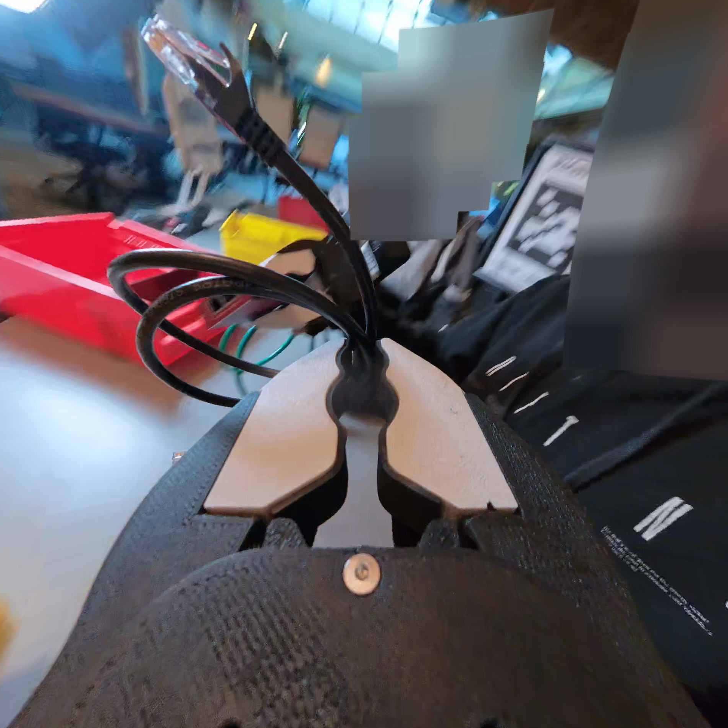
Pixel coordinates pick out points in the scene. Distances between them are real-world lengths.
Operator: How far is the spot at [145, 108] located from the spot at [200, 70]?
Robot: roughly 233.7 in
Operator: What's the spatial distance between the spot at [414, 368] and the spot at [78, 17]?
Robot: roughly 34.3 in
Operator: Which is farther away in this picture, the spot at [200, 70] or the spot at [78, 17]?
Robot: the spot at [78, 17]
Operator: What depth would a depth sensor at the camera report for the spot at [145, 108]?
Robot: roughly 160.7 in
